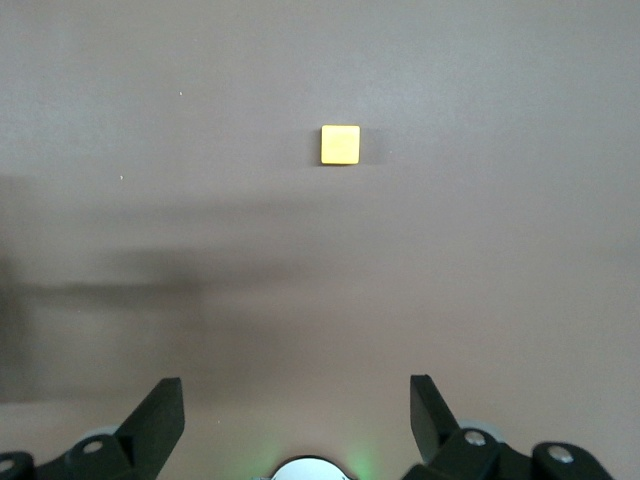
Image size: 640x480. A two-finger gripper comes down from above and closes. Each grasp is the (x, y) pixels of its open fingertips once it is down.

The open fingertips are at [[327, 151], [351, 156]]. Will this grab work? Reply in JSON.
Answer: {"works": false, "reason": "too_narrow"}

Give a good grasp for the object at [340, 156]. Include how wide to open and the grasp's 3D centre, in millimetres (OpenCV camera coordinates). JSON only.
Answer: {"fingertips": [[316, 144], [364, 144]], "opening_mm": 70, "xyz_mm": [26, -138, 552]}

